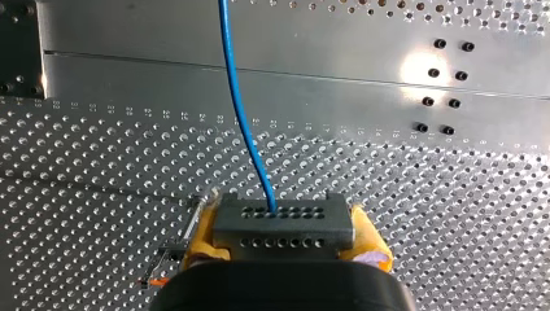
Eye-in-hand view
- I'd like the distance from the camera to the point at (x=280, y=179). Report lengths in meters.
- Around 0.460 m.
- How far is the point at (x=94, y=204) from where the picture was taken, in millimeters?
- It's 467 mm away.
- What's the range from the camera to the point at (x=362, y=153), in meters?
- 0.450 m or so.
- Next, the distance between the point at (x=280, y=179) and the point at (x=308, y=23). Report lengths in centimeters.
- Around 17.4 cm.
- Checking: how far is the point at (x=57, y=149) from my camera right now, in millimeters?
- Close to 446 mm.
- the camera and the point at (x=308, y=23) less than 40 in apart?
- yep
